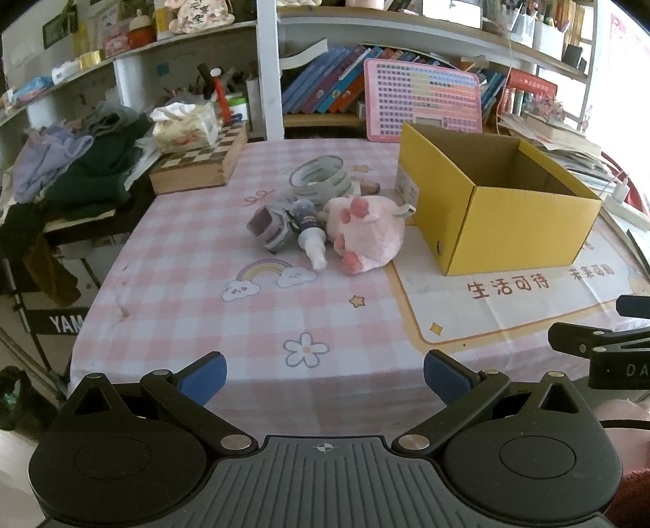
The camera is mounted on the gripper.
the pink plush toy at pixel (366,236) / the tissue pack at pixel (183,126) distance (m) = 0.43
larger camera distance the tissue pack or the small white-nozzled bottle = tissue pack
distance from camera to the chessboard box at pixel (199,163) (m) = 0.47
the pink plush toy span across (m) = 0.09
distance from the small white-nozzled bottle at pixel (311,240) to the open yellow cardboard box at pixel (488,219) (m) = 0.20
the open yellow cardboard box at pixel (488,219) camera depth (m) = 0.28
